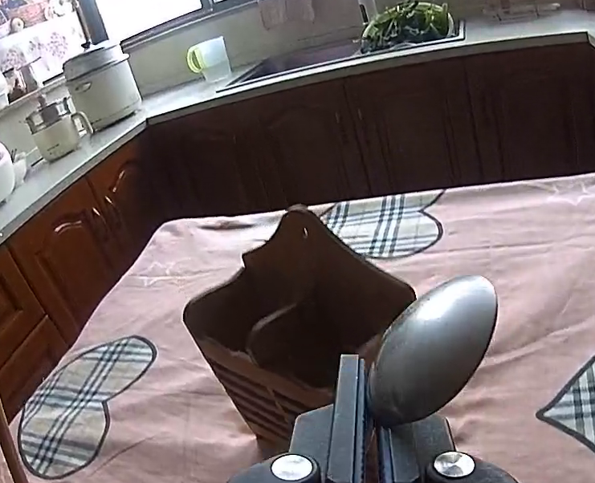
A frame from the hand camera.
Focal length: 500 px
Seen from the camera, the surface at (x=23, y=299) lies at a depth of 1.15 meters.
The distance between the lens and the surface at (x=395, y=63) is 1.30 meters.
The straight-line distance between the surface at (x=333, y=85) and the surface at (x=148, y=104) is 0.90 meters.
A straight line from the surface at (x=395, y=63) to the surface at (x=23, y=299) would be 1.19 meters long.
The real-world distance between the surface at (x=28, y=358) and the surface at (x=10, y=71) is approximately 1.27 meters.
